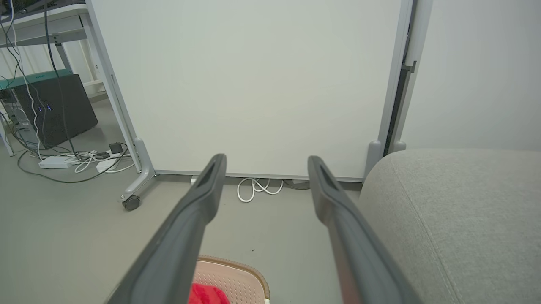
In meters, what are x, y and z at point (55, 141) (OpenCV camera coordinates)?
(-1.552, -0.070, 1.426)

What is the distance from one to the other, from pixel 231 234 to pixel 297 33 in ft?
2.216

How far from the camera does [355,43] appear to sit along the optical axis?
0.592 meters

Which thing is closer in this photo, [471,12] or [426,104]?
[471,12]

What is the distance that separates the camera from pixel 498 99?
0.588m

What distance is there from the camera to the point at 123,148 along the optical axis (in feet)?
4.431

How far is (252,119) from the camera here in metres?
0.760

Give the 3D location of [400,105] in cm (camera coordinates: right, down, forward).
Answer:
(42.1, -14.6, 65.9)

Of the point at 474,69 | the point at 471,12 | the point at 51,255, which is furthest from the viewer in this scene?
the point at 51,255

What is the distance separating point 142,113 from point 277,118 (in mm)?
546

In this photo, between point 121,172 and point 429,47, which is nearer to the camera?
point 429,47

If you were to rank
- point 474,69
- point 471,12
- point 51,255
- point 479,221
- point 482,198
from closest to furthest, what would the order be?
point 479,221, point 482,198, point 471,12, point 474,69, point 51,255

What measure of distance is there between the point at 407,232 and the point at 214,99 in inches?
26.63

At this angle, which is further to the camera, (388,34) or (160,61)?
(160,61)

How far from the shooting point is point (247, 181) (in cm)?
96.9

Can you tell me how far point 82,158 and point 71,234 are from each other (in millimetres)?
715

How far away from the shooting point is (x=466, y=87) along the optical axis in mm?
592

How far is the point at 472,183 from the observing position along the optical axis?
312 millimetres

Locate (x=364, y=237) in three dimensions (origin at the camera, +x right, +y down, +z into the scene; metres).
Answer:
(0.030, 0.027, 0.063)

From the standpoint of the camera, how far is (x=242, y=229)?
0.722 m

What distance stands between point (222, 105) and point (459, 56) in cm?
73.9

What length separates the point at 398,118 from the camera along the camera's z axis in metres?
0.679

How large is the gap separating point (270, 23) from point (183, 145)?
572 millimetres
